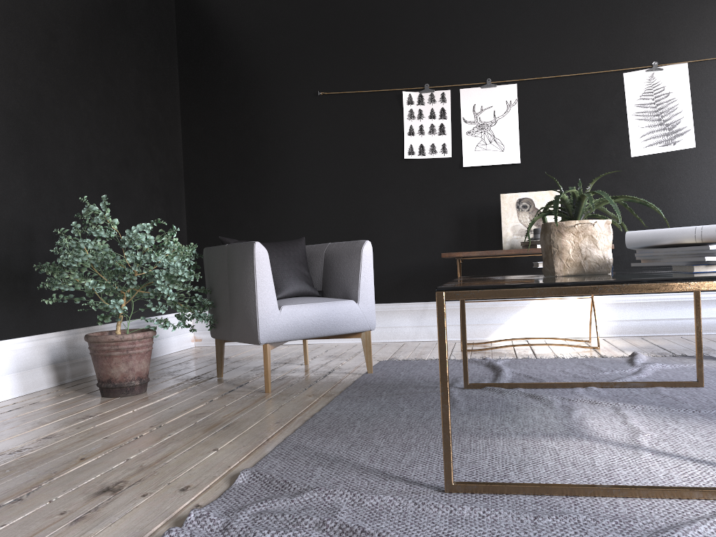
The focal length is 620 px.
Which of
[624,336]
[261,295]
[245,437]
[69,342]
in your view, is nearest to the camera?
[245,437]

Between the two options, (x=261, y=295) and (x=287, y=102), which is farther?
(x=287, y=102)

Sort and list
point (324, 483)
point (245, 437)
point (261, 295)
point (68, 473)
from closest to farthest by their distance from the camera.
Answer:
1. point (324, 483)
2. point (68, 473)
3. point (245, 437)
4. point (261, 295)

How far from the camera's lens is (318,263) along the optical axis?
156 inches

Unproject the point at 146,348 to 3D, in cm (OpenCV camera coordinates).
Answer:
(-116, 37, 339)

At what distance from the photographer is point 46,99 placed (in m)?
3.89

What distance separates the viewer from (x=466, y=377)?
10.1 feet

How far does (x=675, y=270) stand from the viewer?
198 centimetres

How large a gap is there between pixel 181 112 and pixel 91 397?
3113 millimetres

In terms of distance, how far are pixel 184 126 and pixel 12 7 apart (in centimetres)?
203

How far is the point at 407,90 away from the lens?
5194 mm

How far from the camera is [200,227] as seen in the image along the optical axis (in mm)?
5606

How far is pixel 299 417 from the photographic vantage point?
8.76 ft

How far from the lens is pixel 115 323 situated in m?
4.49

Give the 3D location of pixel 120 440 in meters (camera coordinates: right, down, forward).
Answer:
(-0.93, 0.63, 2.44)

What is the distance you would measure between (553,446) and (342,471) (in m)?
0.72

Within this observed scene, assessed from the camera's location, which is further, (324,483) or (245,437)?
(245,437)

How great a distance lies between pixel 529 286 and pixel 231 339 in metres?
2.26

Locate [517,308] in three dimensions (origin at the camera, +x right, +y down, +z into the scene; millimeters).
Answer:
(1298, 220, 5038)

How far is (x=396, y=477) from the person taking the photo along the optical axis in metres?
1.82

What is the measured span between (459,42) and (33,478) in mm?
4457

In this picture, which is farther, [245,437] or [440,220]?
[440,220]

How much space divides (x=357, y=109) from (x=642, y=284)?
13.3 ft
